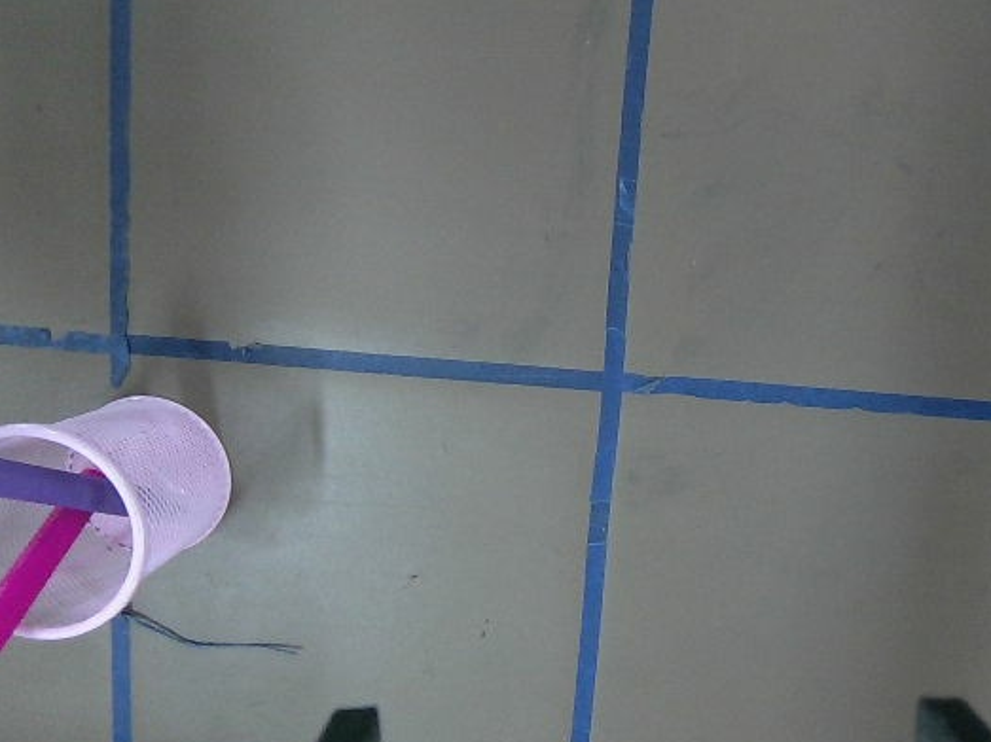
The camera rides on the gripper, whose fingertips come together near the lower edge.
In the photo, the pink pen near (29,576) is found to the left of the gripper.
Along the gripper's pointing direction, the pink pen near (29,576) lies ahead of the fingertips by 18.7 cm.
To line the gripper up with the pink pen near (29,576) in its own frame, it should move 23.1 cm left and 3.1 cm down.
